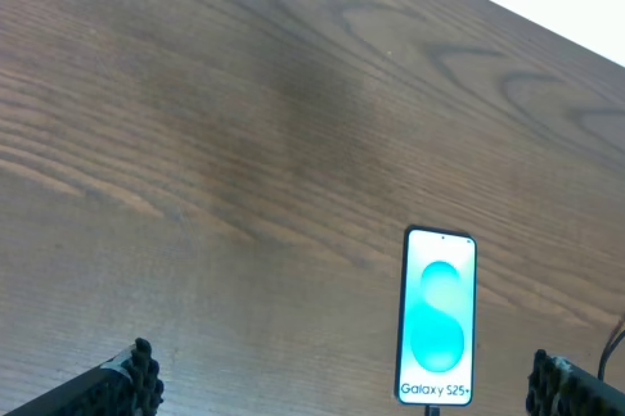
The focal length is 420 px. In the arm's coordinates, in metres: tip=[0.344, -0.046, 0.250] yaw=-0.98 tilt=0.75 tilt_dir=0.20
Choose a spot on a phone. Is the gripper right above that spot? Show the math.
Phone: at (436, 326)
Going straight down, the gripper lands at: (235, 341)
Gap right in the picture ≈ 0.178 m
Gap up in the picture ≈ 0.014 m
Picture right, in the arm's axes = (cos(yaw), sin(yaw)) = (cos(-0.98), sin(-0.98)) = (0.557, -0.830)
Picture up, in the arm's axes = (-sin(yaw), cos(yaw)) = (0.830, 0.557)
Move = gap right · picture right + gap up · picture up = 0.178 · (0.557, -0.830) + 0.014 · (0.830, 0.557) = (0.111, -0.140) m
Target = tip + move = (0.344, -0.046) + (0.111, -0.140) = (0.455, -0.186) m
Length of the move = √(0.111² + (-0.140)²) = 0.179 m
Lined up (within 0.02 m)? 0.179 ≥ 0.02, so no
